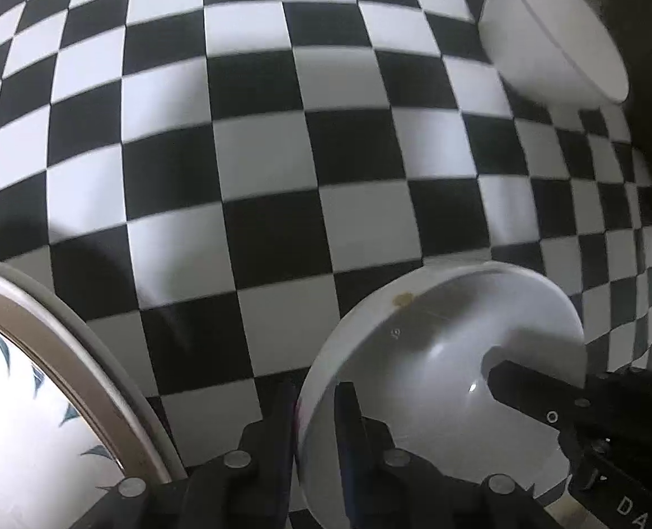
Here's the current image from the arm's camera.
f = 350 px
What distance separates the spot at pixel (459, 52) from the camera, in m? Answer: 0.195
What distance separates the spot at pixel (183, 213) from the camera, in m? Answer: 0.151
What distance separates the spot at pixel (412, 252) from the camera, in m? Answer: 0.175
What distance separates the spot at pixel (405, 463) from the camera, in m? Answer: 0.070
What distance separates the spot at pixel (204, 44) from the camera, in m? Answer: 0.157
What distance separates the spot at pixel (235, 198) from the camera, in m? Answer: 0.157
